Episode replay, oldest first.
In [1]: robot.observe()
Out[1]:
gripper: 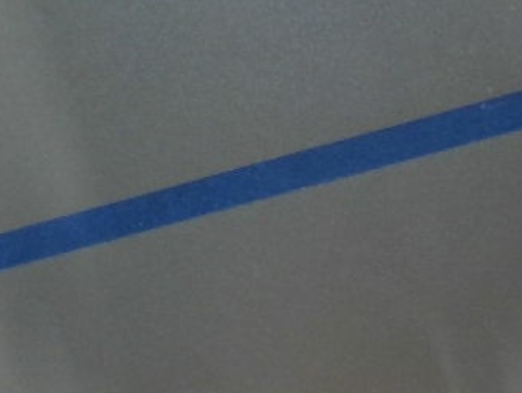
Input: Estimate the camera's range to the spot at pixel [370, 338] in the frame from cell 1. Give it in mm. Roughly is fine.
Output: 199 mm
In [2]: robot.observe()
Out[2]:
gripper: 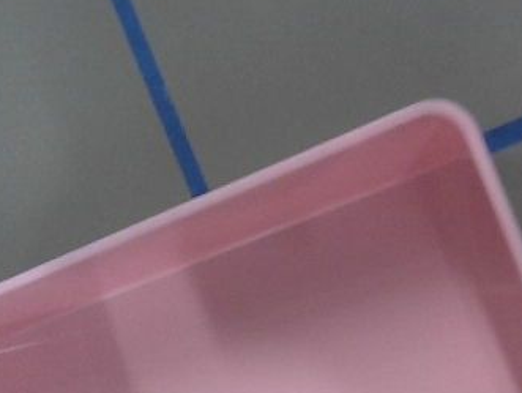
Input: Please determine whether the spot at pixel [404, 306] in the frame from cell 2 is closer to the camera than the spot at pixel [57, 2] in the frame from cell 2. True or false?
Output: True
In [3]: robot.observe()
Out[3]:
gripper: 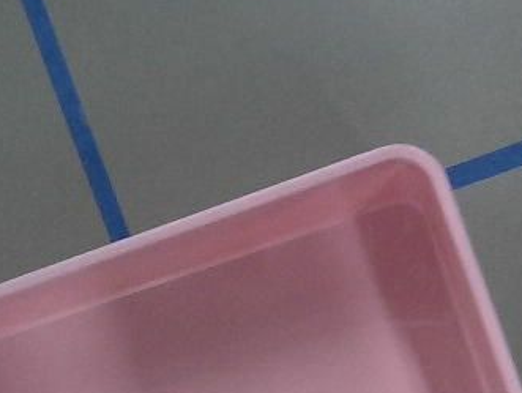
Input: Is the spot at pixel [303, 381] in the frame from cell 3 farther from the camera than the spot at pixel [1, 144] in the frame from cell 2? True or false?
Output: False
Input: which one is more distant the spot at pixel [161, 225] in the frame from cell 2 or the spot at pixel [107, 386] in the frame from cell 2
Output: The spot at pixel [107, 386] in the frame from cell 2
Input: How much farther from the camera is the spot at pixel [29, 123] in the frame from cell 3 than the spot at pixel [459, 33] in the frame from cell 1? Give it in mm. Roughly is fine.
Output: 156 mm
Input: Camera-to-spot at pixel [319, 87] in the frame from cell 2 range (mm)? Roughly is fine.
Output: 349 mm
